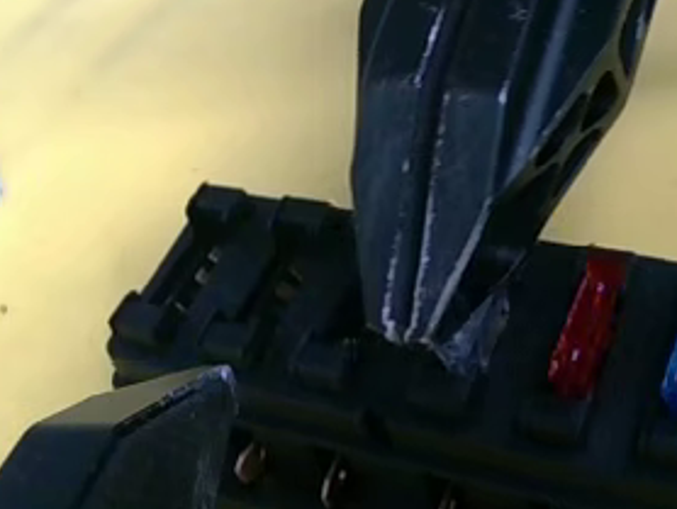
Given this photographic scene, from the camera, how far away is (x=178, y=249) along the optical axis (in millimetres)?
160

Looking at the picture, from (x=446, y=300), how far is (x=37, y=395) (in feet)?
0.318

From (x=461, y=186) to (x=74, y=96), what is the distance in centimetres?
14.9

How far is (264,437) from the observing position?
13.3 centimetres

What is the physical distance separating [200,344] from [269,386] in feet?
0.038

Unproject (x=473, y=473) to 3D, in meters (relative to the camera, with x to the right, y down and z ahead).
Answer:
(0.017, 0.028, 0.119)

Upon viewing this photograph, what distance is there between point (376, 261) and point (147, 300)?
4.6 cm

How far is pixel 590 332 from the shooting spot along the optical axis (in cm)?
11.8

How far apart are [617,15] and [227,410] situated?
5.8 centimetres

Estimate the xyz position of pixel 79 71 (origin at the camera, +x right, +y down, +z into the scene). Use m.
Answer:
(-0.059, -0.042, 0.235)

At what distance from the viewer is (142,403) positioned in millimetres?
84

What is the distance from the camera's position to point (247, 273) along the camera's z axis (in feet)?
0.459

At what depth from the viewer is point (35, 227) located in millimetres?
201

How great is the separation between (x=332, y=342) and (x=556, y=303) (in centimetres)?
3.0

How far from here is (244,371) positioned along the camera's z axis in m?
0.130

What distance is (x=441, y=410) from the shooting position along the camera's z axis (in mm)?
118

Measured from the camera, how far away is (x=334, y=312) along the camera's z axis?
0.433 ft

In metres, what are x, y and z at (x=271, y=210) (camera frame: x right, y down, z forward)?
(-0.010, -0.006, 0.147)
